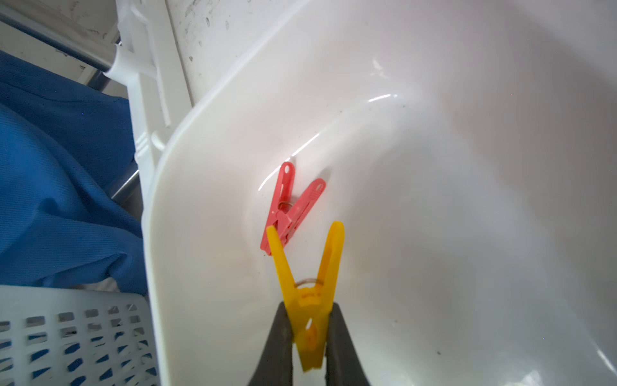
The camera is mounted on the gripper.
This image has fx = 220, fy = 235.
Would the gripper have to move left or right to meet the loose red clothespin @ x=290, y=206? left
In this image, how far are the gripper's fingertips from the yellow clothespin @ x=308, y=293 in centimetres? Just the number. 1.3
Could you estimate how far the loose red clothespin @ x=290, y=206 is from the camera in centimetres? Just the number. 14.1
Tell me how much farther the gripper must advance to line up with the white tub @ x=451, y=150. Report lengths in centimetres. Just the number. 4.0
